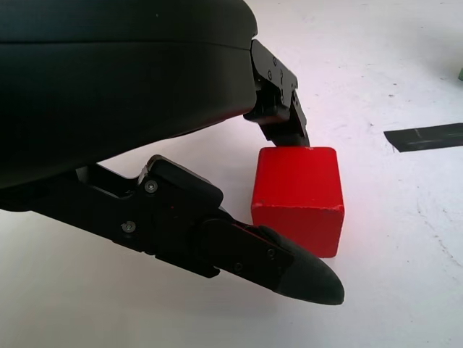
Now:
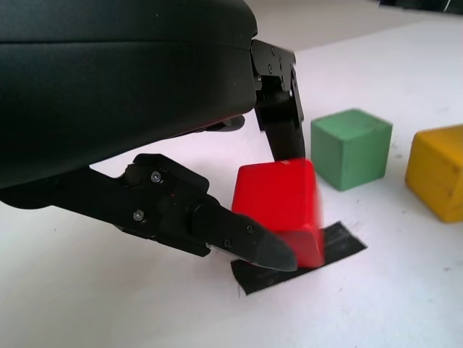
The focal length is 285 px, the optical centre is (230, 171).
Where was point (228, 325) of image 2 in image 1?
[385, 167]
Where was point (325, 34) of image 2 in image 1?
out of view
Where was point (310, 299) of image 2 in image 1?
[453, 162]
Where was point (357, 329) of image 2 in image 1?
out of view
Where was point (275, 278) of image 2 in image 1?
[423, 146]
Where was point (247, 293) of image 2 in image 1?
[400, 152]
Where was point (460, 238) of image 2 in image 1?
out of view
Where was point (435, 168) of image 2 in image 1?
out of view
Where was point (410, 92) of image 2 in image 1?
out of view
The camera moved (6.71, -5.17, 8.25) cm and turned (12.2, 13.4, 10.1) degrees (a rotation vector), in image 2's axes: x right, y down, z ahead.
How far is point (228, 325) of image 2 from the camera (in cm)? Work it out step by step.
Match in image 1: (385, 167)
Lens distortion: small
Without the rotation = (385, 167) rotated by (-12.2, -13.4, -10.1) degrees = (311, 206)
Parallax in y = 206 - 325 = -119 px
Pixels from centre = 206 - 171 = 35 px
Depth = (focal length * move down - pixels from centre * move ahead) / parallax = (285 * (-5.17) - 35 * 8.25) / (-119) = (-1473.45 - 288.75) / (-119) = -1762.2 / (-119) = 14.8 cm
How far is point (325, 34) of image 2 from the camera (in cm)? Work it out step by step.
Match in image 1: out of view, so can't triangulate
Depth by eye: about 46.8 cm
